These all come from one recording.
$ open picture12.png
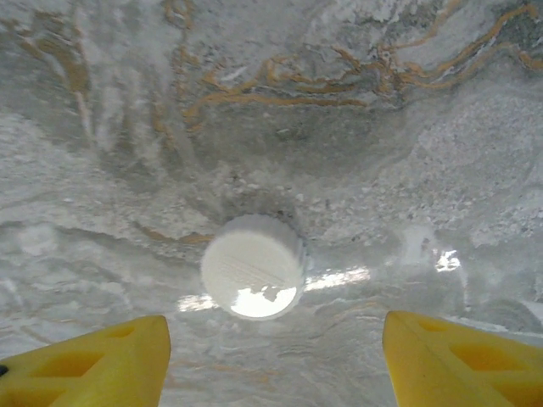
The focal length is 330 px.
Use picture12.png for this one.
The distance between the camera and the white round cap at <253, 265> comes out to one hundred twenty-five millimetres.
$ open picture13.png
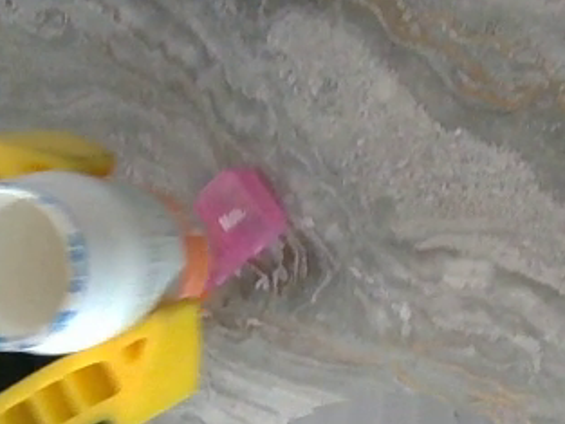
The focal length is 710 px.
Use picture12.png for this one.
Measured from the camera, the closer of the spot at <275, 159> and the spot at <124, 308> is the spot at <275, 159>.
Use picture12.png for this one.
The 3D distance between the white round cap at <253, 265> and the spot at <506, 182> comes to ninety-four millimetres.
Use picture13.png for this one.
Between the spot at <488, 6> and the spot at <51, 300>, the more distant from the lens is the spot at <488, 6>.
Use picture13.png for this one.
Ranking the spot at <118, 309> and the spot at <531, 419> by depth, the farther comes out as the spot at <531, 419>.
